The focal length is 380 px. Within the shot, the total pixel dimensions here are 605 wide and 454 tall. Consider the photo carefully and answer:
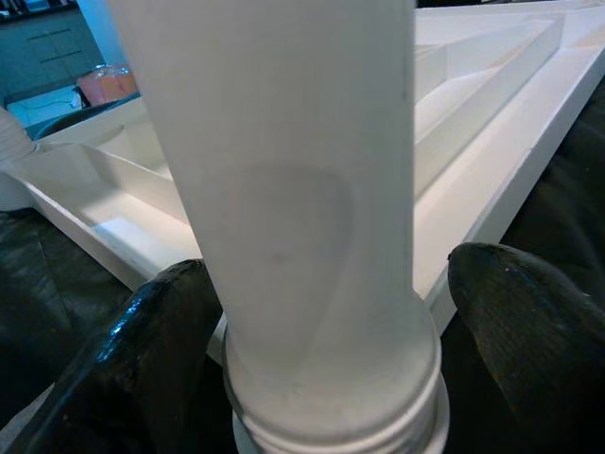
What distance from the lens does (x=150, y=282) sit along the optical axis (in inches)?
3.12

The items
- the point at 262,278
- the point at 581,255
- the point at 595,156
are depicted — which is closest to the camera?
the point at 262,278

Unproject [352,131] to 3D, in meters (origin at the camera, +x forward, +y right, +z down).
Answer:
(0.050, 0.006, -0.012)

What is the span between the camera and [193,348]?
0.263 ft

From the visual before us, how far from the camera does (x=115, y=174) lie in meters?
0.263

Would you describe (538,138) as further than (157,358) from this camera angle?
Yes

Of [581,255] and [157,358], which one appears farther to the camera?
[581,255]

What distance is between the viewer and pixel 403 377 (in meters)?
0.075

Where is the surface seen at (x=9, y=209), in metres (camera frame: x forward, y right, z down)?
(0.285, -0.220, -0.009)

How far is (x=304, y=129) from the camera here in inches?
1.95

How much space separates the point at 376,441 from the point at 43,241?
0.251 metres

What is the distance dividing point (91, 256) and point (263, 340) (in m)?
0.192

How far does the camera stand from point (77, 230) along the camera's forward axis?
20.0cm

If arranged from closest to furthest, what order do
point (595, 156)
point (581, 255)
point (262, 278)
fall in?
point (262, 278) → point (581, 255) → point (595, 156)

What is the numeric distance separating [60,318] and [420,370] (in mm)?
177

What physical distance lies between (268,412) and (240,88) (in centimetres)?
5.7

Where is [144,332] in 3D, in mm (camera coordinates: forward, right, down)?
(66, -28, 19)

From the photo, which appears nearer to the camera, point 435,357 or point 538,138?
point 435,357

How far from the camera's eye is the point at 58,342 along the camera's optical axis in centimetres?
17.0

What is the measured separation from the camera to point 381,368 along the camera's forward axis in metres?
0.072

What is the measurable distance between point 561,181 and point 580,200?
1.9 centimetres

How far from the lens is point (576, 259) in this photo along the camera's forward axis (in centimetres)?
15.5
